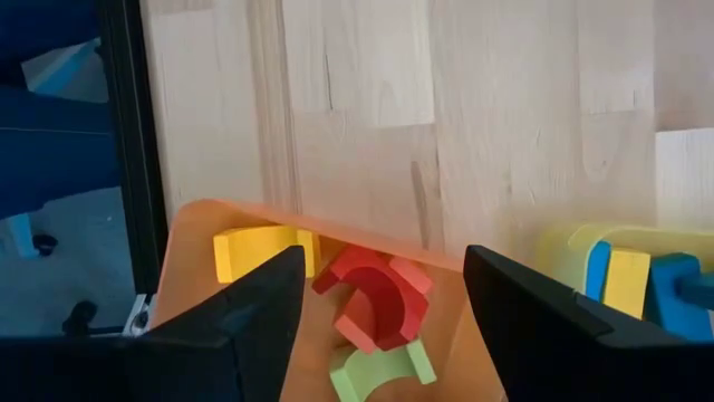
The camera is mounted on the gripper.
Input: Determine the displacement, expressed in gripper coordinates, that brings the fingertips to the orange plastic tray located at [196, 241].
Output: left 100 millimeters; down 38 millimeters; forward 87 millimeters
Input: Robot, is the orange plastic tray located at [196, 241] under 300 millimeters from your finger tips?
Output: yes
